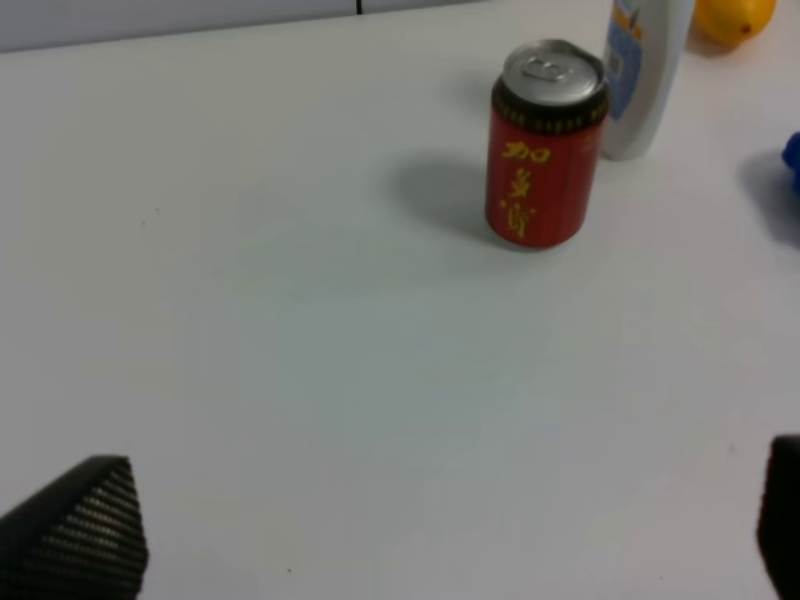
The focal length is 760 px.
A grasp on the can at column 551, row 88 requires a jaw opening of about 60 millimeters.
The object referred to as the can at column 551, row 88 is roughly 124 millimeters long.
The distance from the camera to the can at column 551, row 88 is 408 millimeters.
